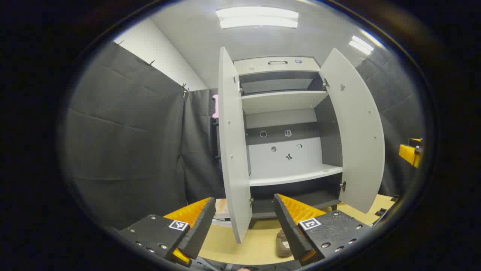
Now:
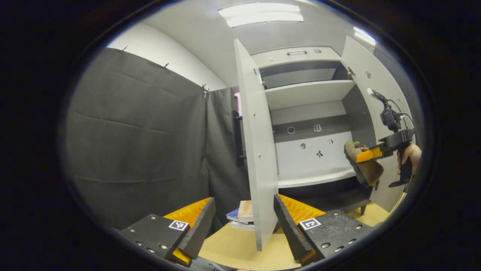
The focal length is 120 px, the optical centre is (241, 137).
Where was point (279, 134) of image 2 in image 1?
[251, 138]
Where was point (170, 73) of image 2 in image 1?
[154, 71]
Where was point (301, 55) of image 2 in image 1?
[281, 64]
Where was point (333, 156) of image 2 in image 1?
[301, 159]
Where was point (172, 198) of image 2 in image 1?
[151, 196]
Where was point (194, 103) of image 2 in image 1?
[172, 102]
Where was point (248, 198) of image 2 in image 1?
[223, 196]
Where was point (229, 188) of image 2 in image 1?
[203, 186]
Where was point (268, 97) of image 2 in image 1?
[243, 103]
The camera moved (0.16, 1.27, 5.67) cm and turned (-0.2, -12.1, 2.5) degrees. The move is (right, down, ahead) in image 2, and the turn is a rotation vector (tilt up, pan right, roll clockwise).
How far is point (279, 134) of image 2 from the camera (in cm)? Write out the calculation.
Same point in image 1: (251, 138)
Lens distortion: small
Without the rotation = (251, 138) rotated by (0.2, 12.1, -2.5) degrees = (277, 137)
Disparity in y = 137 - 134 = 3 px, too small to triangulate
Depth by eye ≈ 73.1 cm
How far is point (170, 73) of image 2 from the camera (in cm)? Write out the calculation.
Same point in image 1: (154, 71)
Lens distortion: too large to triangulate
Depth by eye ≈ 96.6 cm
